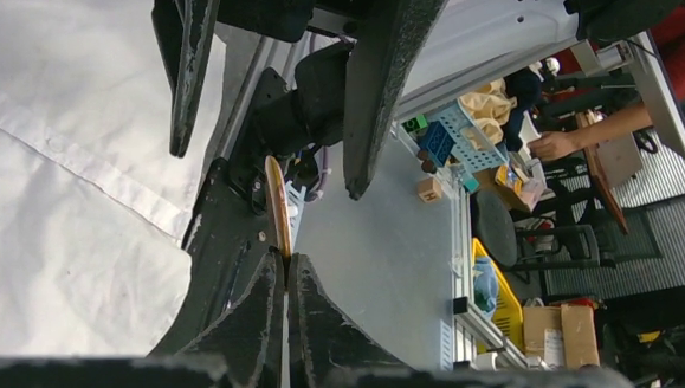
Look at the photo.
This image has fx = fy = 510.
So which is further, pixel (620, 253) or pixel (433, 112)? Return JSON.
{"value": "pixel (620, 253)"}
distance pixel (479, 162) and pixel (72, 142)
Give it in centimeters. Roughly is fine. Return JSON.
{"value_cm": 86}
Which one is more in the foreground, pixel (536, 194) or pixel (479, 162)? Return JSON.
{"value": "pixel (479, 162)"}
